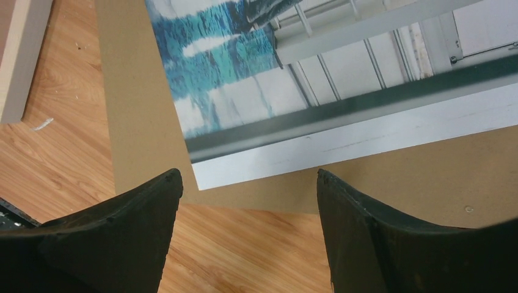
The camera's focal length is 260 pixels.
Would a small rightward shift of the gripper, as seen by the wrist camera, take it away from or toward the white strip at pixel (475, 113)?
toward
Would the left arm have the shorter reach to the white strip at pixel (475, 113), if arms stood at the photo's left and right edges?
no
